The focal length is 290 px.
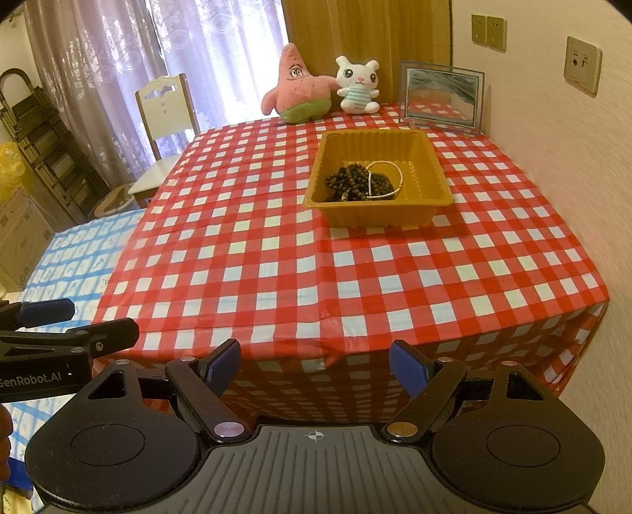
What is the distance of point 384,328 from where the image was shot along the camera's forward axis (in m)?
0.331

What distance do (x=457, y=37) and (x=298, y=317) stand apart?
91.5cm

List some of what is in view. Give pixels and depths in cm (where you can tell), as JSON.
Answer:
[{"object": "thin white chain", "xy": [373, 186]}, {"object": "pink star plush", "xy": [298, 87], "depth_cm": 69.3}, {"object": "white bunny plush", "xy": [357, 84], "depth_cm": 70.6}, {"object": "yellow-brown plastic tray", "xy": [429, 157], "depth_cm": 46.2}]

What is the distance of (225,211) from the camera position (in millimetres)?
537

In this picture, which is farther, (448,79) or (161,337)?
(448,79)

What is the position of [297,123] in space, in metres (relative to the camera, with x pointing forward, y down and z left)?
(0.786, -0.434, 0.053)

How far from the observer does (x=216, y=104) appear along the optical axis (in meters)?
1.531

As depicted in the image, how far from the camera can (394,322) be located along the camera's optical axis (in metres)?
0.334

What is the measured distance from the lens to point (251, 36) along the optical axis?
1248 mm

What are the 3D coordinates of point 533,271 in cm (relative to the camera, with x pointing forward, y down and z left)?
(34.4, -0.1, -31.7)

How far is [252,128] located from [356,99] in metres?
0.326

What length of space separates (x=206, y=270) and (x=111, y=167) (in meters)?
2.113

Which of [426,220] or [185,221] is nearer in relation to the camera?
[426,220]

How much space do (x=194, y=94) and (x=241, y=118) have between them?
348 millimetres

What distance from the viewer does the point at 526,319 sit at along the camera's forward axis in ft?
0.986

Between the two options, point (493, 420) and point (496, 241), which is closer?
point (493, 420)

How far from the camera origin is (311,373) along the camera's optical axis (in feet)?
1.153

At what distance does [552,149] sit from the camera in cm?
39.0
